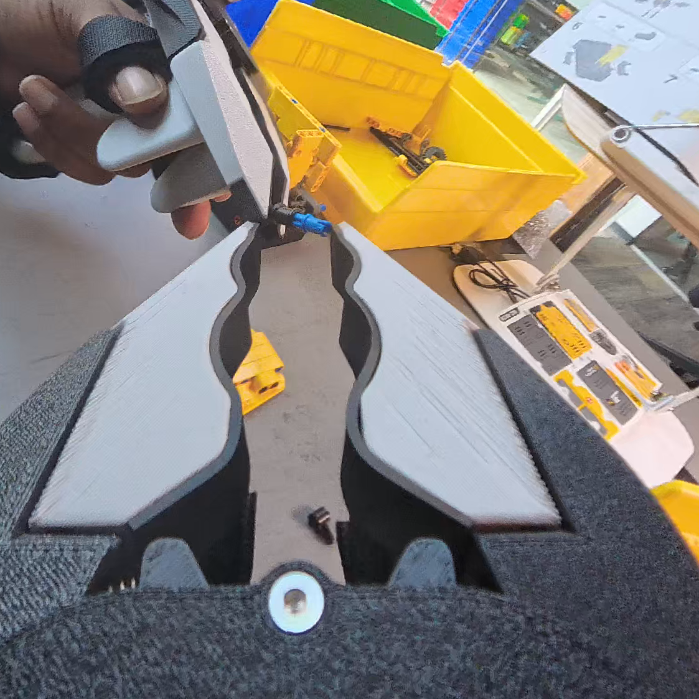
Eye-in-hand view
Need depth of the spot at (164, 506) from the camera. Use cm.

6.6

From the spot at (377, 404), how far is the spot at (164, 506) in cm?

3.4

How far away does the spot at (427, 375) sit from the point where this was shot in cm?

8.8

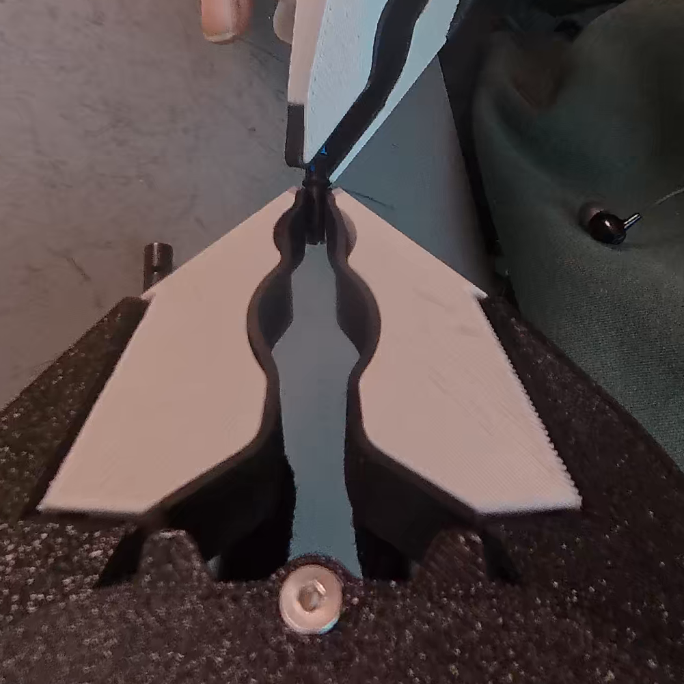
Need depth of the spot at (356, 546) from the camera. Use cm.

18.2

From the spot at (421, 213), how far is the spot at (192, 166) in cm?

11.3

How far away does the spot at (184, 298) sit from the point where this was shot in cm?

9.5

